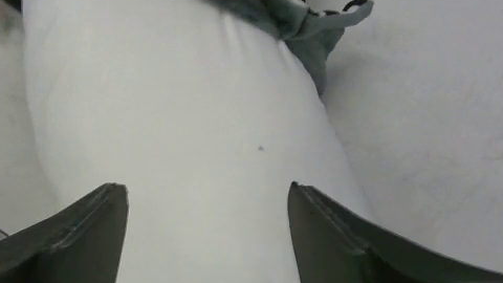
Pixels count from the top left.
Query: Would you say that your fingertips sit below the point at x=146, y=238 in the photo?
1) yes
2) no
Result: 2
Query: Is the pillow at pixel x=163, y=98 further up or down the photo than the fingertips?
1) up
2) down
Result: 1
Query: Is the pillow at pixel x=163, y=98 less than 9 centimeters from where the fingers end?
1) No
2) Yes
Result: 1
